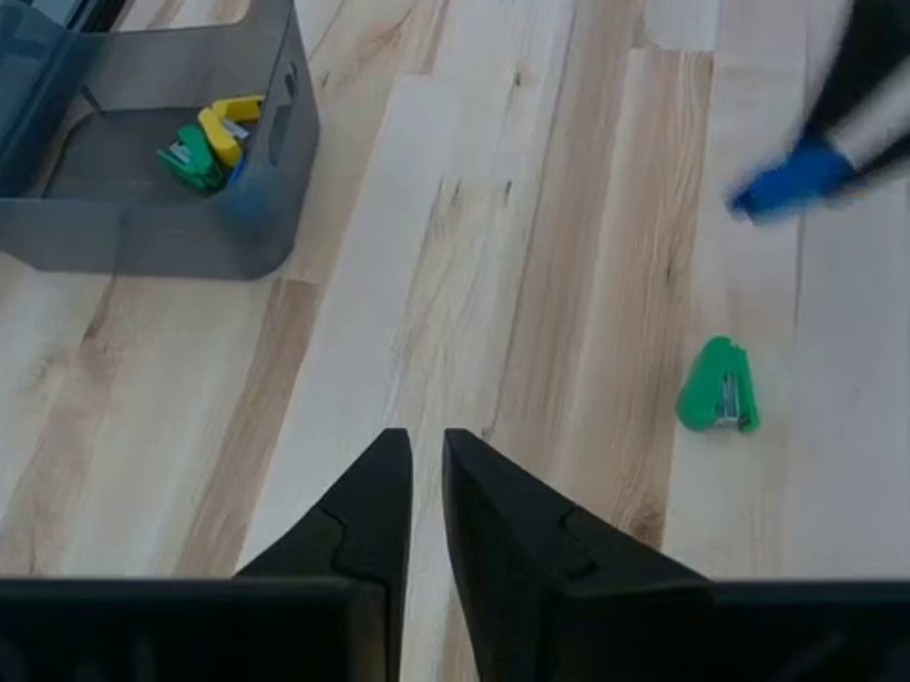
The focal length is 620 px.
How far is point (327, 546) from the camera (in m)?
0.064
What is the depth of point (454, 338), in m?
0.301
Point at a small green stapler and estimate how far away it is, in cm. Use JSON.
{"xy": [717, 385], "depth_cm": 25.4}
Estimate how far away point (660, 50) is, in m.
0.344
